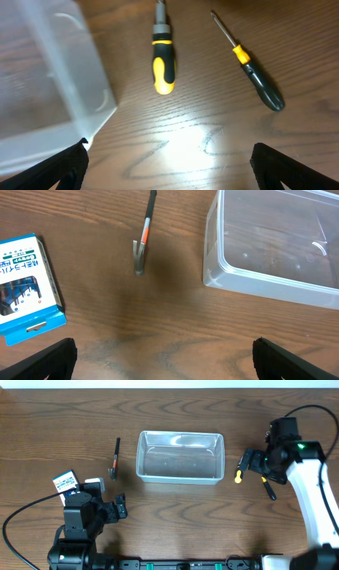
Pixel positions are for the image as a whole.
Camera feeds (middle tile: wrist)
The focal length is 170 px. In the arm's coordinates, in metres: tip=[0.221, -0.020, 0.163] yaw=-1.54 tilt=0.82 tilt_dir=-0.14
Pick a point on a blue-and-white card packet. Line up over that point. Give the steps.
Blue-and-white card packet: pixel (21, 290)
Where the gripper would land: (148, 346)
Gap right in the image ≈ -0.181 m
Gap up in the image ≈ 0.071 m
Image right, in the arm's axes = (cos(yaw), sin(yaw)) = (cos(-1.54), sin(-1.54)) = (0.031, -1.000)
Image up, in the arm's axes = (-sin(yaw), cos(yaw)) = (1.000, 0.031)
Move = gap right × image right + gap up × image up = -0.181 × (0.031, -1.000) + 0.071 × (1.000, 0.031) = (0.065, 0.183) m
Goal = tip + move = (0.221, -0.020) + (0.065, 0.183) = (0.286, 0.163) m
Distance to move = √(0.065² + 0.183²) = 0.194 m
Lined up already (within 0.02 m)? 0.194 ≥ 0.02, so no
